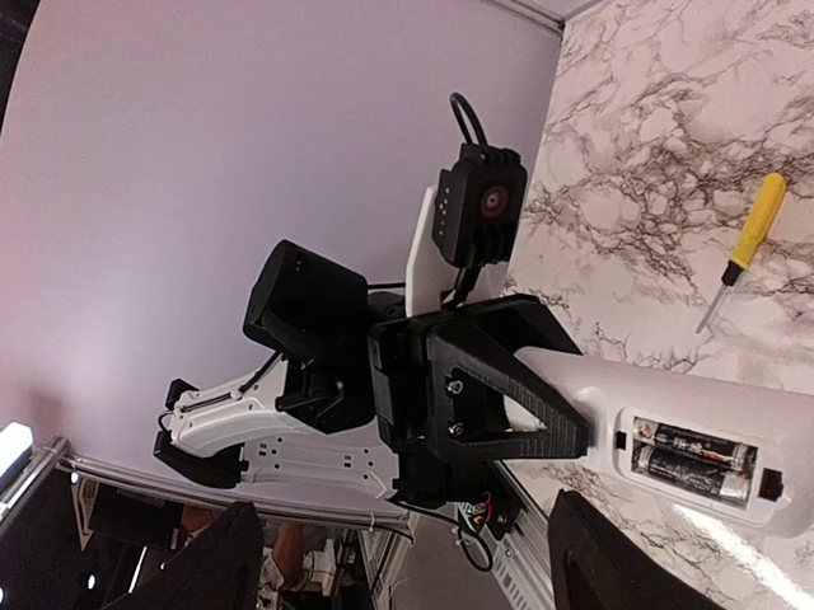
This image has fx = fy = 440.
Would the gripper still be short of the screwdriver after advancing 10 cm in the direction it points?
yes
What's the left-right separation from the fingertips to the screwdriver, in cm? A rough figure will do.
29 right
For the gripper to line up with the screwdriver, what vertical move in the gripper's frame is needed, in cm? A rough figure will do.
5 up
